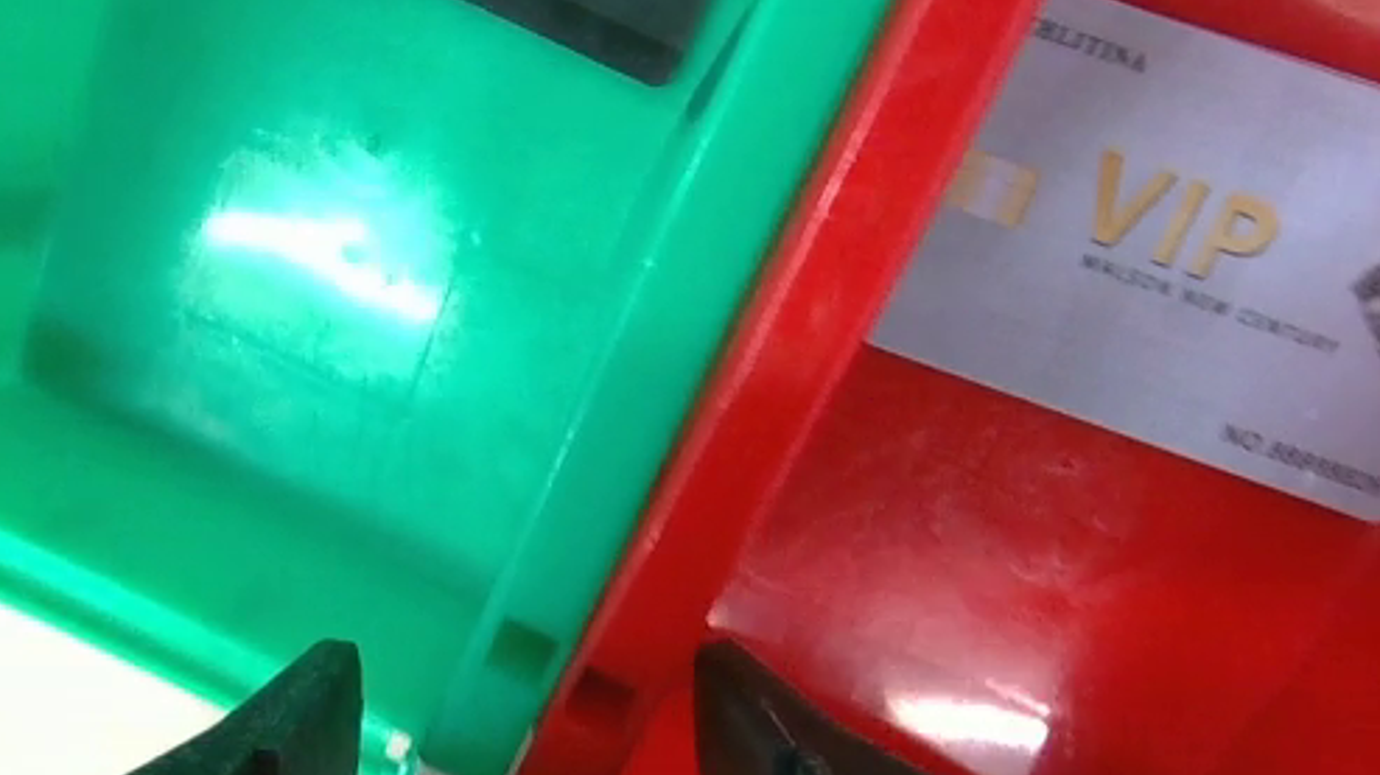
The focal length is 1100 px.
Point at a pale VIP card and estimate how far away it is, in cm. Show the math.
Location: (1165, 253)
Endpoints: (1131, 435), (1264, 52)
Size in the image = √((1264 − 1131)² + (435 − 52)²) = 405 px
Real size ≈ 5.6 cm
Distance = focal length × real size ÷ size in the image = 1100 × 5.6 ÷ 405 = 15.2 cm
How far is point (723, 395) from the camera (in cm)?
10.1
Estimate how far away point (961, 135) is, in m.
0.090
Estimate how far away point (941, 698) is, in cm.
18.8
